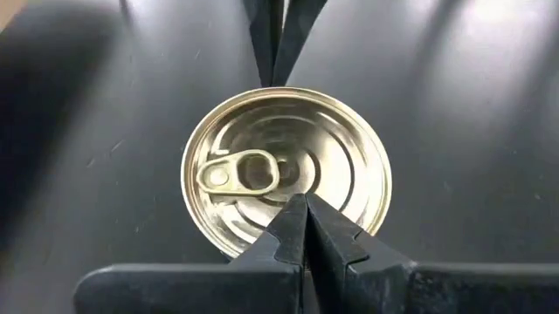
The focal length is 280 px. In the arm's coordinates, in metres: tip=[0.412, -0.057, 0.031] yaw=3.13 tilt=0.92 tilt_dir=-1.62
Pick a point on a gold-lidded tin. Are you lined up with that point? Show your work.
Gold-lidded tin: pixel (290, 122)
Going straight down, the gripper lands at: (298, 237)
Gap right in the picture ≈ -0.006 m
Gap up in the picture ≈ 0.039 m
Picture right, in the arm's axes = (cos(yaw), sin(yaw)) = (cos(3.13), sin(3.13)) = (-1.000, 0.012)
Picture up, in the arm's axes = (-sin(yaw), cos(yaw)) = (-0.012, -1.000)
Move = gap right × picture right + gap up × picture up = -0.006 × (-1.000, 0.012) + 0.039 × (-0.012, -1.000) = (0.006, -0.039) m
Target = tip + move = (0.412, -0.057) + (0.006, -0.039) = (0.418, -0.096) m
Distance to move = √(0.006² + (-0.039)²) = 0.039 m
Lined up (within 0.02 m)? 0.039 ≥ 0.02, so no
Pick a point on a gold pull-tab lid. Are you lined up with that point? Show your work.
Gold pull-tab lid: pixel (218, 178)
Going straight down, the gripper lands at: (298, 237)
Gap right in the picture ≈ -0.035 m
Gap up in the picture ≈ 0.013 m
Picture right, in the arm's axes = (cos(yaw), sin(yaw)) = (cos(3.13), sin(3.13)) = (-1.000, 0.012)
Picture up, in the arm's axes = (-sin(yaw), cos(yaw)) = (-0.012, -1.000)
Move = gap right × picture right + gap up × picture up = -0.035 × (-1.000, 0.012) + 0.013 × (-0.012, -1.000) = (0.035, -0.013) m
Target = tip + move = (0.412, -0.057) + (0.035, -0.013) = (0.447, -0.070) m
Distance to move = √(0.035² + (-0.013)²) = 0.037 m
Lined up (within 0.02 m)? 0.037 ≥ 0.02, so no
